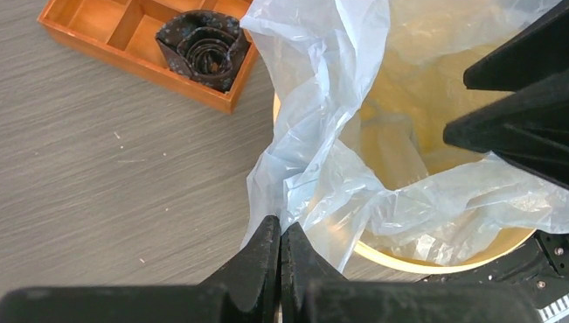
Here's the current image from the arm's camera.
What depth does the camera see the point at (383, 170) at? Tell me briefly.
40.2 cm, roughly.

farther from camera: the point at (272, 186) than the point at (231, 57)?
no

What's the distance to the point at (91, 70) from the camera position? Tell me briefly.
Roughly 51.6 cm.

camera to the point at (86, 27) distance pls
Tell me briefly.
It's roughly 52.6 cm from the lens.

